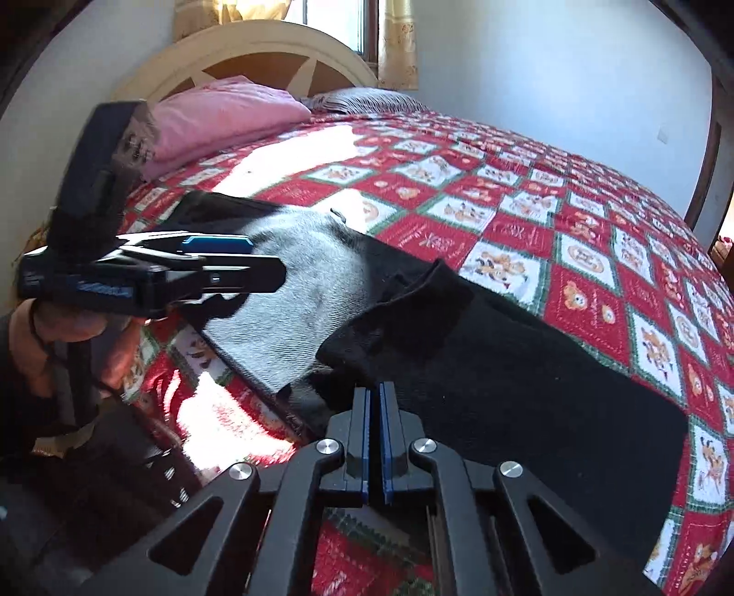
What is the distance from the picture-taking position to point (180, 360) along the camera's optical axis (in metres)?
0.19

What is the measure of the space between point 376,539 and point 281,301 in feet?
0.55

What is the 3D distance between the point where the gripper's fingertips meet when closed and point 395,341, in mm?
34

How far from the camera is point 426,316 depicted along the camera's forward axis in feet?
0.53

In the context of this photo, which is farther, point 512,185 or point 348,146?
point 348,146

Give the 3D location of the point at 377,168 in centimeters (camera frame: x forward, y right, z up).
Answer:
(42.5, 1.4, 23.8)

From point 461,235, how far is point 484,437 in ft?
0.73

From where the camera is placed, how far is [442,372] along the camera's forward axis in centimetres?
14.2

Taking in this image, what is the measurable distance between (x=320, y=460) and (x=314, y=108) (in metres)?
1.54

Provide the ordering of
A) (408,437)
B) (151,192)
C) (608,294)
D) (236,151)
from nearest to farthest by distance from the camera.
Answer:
1. (408,437)
2. (608,294)
3. (151,192)
4. (236,151)

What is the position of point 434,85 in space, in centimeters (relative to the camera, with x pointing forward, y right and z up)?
(141.0, 44.4, 154.0)

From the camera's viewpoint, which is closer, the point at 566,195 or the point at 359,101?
the point at 566,195

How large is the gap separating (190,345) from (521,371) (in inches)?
9.61

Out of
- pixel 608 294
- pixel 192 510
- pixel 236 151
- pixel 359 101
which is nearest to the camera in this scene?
pixel 192 510

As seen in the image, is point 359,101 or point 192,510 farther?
point 359,101

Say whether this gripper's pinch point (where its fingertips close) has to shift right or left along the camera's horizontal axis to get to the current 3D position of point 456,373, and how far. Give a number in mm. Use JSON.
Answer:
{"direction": "right", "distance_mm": 45}

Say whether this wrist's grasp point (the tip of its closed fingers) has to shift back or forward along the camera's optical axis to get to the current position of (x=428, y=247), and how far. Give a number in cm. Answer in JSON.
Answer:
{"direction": "forward", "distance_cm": 13.5}

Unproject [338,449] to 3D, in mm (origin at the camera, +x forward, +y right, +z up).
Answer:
(75, -9, -40)

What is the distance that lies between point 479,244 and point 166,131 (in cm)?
76.7

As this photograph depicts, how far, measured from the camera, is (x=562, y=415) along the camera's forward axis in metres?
0.12

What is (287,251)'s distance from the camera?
0.737 ft

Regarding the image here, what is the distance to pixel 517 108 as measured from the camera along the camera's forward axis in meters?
1.30

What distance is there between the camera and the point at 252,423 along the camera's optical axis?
16.0cm

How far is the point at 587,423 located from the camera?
0.369ft

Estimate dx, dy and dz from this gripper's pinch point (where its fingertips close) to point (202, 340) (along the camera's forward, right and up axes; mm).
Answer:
(75, -139, 12)

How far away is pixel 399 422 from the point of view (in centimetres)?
9.0

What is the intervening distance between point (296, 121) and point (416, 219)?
0.79 metres
